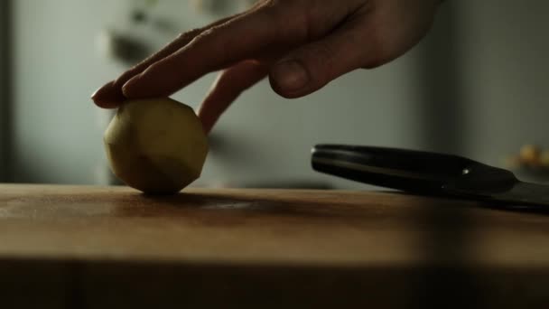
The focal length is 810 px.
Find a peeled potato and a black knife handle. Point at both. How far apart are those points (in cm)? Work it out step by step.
Peeled potato: pixel (156, 145), depth: about 39.8 cm
Black knife handle: pixel (405, 168), depth: about 43.5 cm
Offset across the image: about 12.9 cm
Depth offset = 43.5 - 39.8 = 3.7 cm
Straight-line distance = sqrt(offset across the image^2 + depth offset^2) = sqrt(12.9^2 + 3.7^2) = 13.4 cm
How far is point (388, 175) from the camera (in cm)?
44.1
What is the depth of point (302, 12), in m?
0.446
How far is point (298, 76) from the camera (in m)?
0.386
